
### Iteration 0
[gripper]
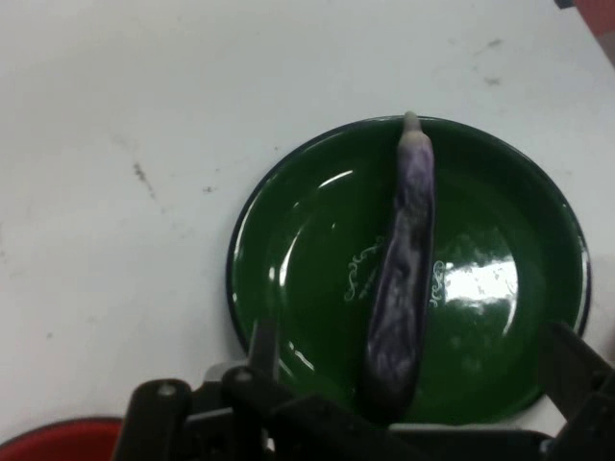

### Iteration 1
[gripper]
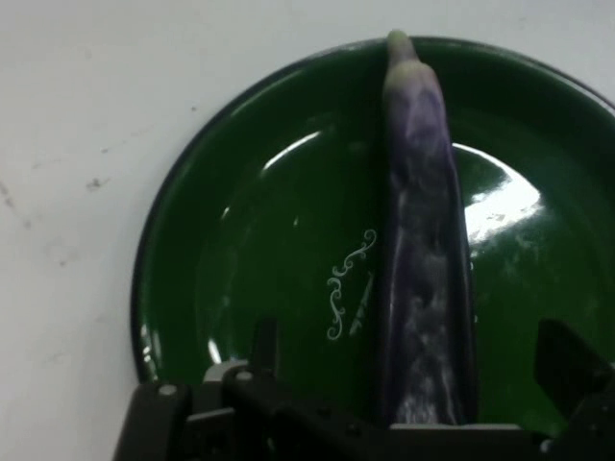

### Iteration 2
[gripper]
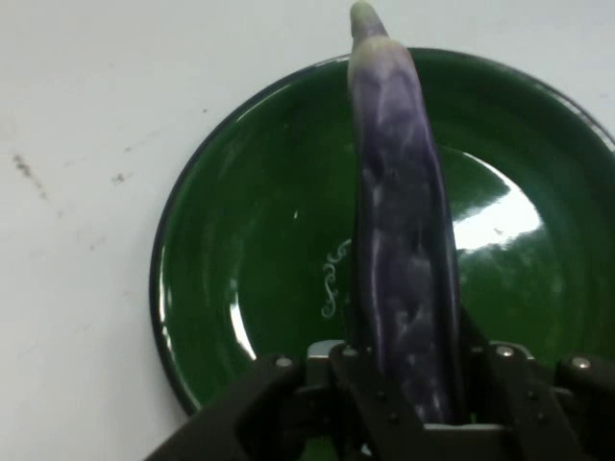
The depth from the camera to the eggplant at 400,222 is 16 centimeters.
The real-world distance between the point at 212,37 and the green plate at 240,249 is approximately 14 centimeters.
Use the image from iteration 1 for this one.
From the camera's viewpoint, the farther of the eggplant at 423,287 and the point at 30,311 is the point at 30,311.
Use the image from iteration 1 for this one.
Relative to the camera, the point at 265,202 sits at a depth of 28 centimeters.
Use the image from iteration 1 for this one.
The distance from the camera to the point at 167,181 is 27 centimeters.
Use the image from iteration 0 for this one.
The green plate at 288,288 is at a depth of 40 centimeters.
